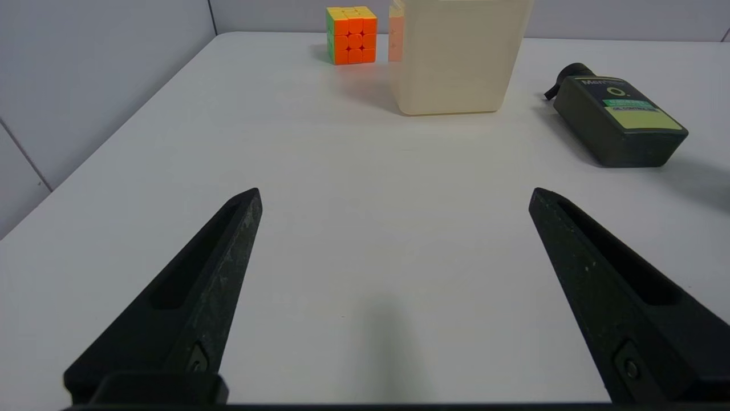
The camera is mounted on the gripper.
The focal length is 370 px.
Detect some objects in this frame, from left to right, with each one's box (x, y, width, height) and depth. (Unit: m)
- orange puzzle cube: [326, 6, 52, 59], 0.454 m
- beige plastic container: [389, 0, 145, 115], 0.332 m
- dark green bottle: [545, 63, 143, 104], 0.293 m

